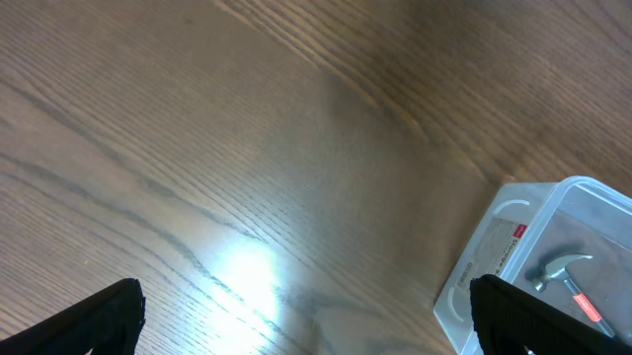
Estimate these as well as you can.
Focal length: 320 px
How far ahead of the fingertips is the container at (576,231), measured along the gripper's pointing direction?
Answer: 8.3 in
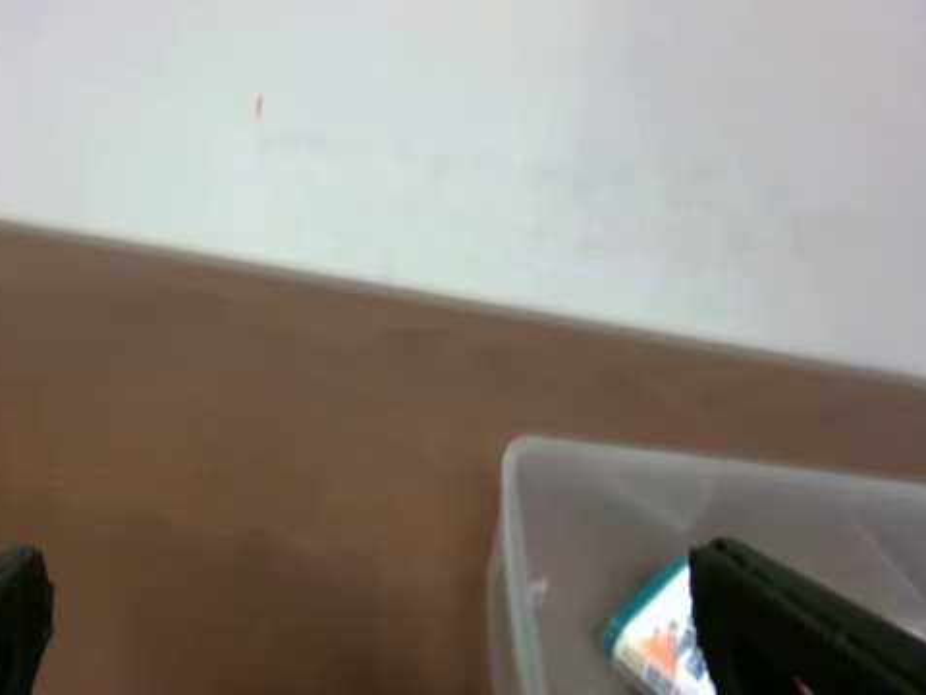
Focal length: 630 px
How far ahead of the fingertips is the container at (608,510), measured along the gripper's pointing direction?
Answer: 8.4 in
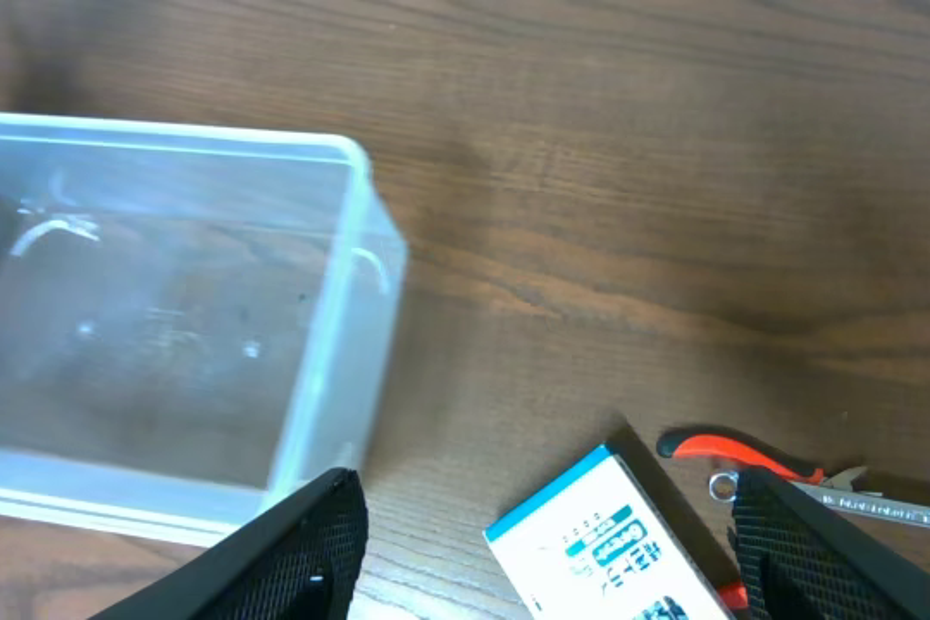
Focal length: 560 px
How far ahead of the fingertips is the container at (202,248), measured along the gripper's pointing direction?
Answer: 10.8 in
